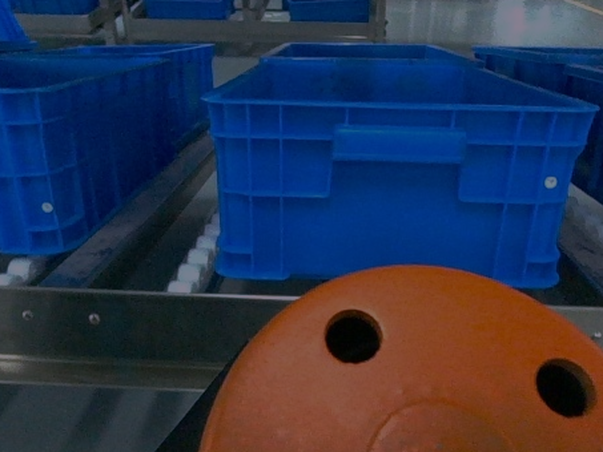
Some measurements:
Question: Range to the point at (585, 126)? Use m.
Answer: 0.424 m

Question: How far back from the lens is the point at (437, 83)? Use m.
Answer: 0.807 m

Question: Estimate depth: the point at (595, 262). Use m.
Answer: 0.494 m

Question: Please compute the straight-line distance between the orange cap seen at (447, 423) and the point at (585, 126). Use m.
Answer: 0.425 m

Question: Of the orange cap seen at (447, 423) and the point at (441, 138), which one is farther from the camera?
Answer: the point at (441, 138)

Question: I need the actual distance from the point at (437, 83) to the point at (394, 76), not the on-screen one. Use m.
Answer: 0.065 m

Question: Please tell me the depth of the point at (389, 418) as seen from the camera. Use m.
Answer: 0.069 m

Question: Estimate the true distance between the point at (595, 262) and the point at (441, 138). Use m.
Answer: 0.211 m

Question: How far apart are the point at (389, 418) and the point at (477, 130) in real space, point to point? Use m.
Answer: 0.390 m

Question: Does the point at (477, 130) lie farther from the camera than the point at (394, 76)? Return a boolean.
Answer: false

